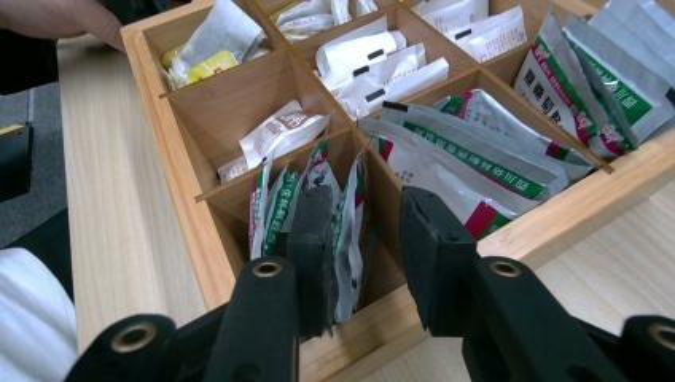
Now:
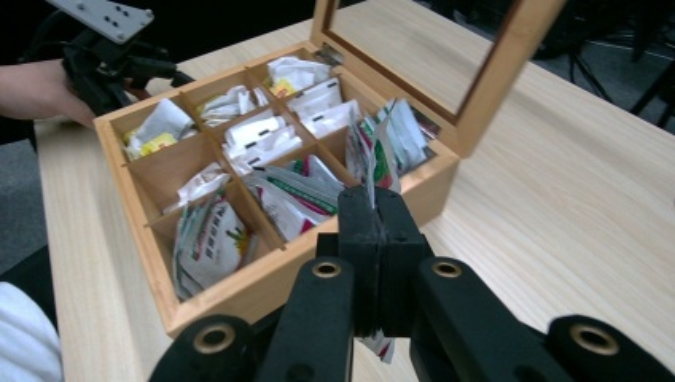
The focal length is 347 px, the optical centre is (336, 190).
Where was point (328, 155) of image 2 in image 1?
[504, 90]
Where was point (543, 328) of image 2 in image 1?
out of view
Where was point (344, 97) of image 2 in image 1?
[492, 7]
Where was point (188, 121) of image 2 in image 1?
[258, 33]
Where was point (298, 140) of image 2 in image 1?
[443, 65]
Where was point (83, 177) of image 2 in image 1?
[113, 117]
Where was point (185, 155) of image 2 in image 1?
[253, 85]
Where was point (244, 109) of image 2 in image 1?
[341, 18]
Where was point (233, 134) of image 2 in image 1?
[327, 55]
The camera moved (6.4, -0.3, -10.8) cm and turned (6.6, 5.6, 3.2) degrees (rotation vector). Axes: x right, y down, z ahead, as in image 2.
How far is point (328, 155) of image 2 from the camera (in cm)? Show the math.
Same point in image 1: (504, 90)
Lens distortion: small
Without the rotation = (504, 90) rotated by (-6.6, -5.6, -3.2) degrees = (456, 128)
Parallax in x = 456 - 328 = 128 px
Pixels from centre = 456 - 336 = 120 px
Depth = (focal length * move right - pixels from centre * move ahead) / parallax = (347 * 6.4 - 120 * (-10.8)) / 128 = (2220.8 - (-1296)) / 128 = 3516.8 / 128 = 27.5 cm
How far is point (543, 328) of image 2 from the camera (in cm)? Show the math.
Same point in image 1: out of view, so can't triangulate
Depth ≈ 25.6 cm
